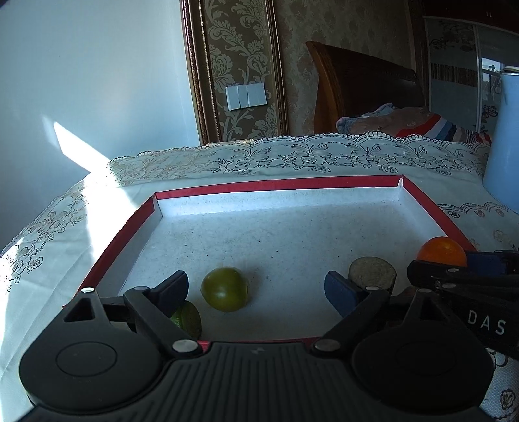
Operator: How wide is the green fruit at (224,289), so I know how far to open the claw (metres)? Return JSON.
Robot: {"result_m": 0.034}
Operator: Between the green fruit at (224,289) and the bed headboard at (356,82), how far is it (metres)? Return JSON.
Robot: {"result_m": 1.365}
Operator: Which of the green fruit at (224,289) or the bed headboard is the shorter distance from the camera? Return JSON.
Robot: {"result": "green fruit"}
